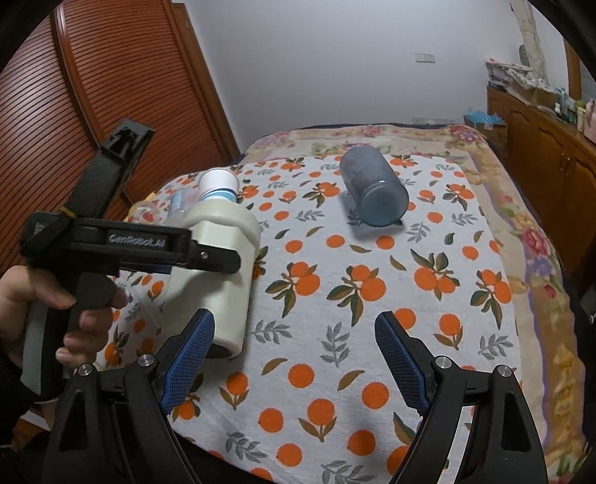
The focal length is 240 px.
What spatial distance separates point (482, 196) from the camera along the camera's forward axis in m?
0.63

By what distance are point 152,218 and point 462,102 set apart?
2360 mm

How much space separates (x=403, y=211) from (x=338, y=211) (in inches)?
3.46

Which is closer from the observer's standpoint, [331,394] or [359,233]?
[331,394]

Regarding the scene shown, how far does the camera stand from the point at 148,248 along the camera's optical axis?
0.380 ft

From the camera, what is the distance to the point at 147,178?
867 mm

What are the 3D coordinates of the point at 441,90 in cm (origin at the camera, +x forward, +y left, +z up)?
(145.4, -124.3, 132.0)

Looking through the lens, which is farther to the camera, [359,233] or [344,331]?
[359,233]

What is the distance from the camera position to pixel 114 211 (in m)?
0.74

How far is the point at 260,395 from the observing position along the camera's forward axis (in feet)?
0.53

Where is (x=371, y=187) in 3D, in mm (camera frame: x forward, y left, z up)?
(232, -76, 57)

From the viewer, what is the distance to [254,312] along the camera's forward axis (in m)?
0.22

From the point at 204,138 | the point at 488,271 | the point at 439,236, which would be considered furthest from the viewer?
the point at 204,138

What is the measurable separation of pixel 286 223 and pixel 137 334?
0.797 ft

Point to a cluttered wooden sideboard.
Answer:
(551, 155)

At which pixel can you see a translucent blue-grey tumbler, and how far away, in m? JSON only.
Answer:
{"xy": [374, 193], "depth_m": 0.232}

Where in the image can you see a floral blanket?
(532, 232)

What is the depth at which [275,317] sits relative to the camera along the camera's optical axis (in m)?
0.21

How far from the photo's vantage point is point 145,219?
334mm

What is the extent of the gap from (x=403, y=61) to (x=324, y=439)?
7.383ft
